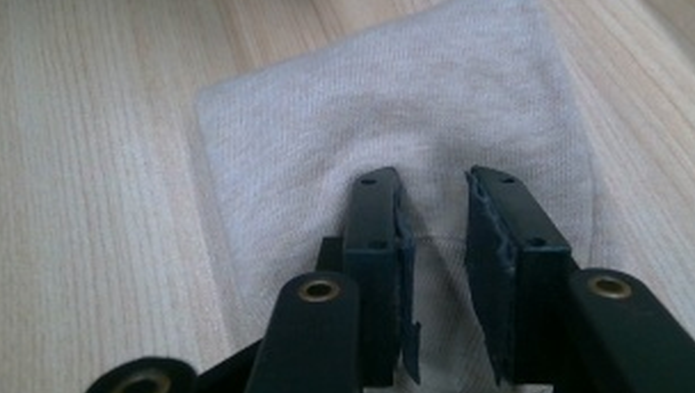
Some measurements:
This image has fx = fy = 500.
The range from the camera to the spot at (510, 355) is 7.1 centimeters.
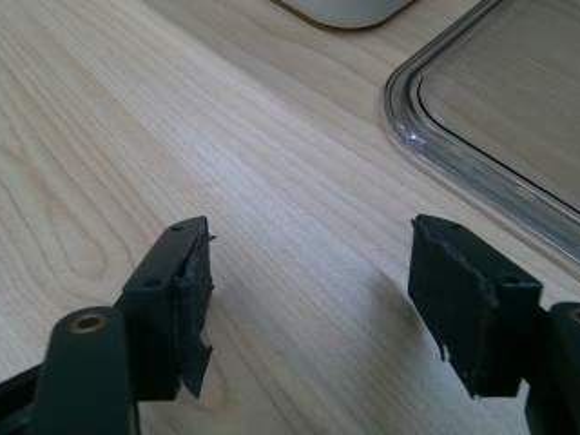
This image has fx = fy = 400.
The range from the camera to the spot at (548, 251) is 12.1 centimeters.
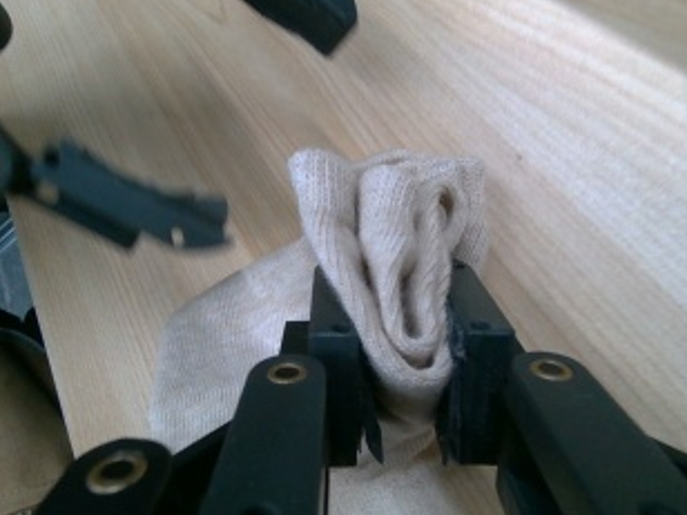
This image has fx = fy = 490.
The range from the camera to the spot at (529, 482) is 6.6 centimeters.
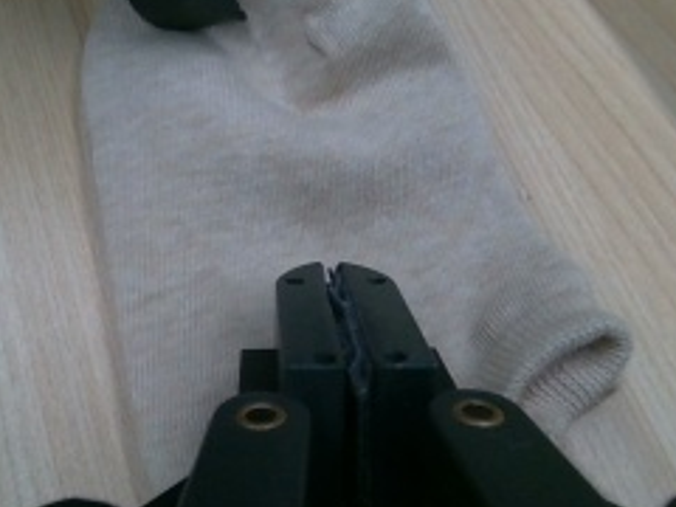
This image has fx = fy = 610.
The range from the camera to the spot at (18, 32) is 13.3 centimeters.
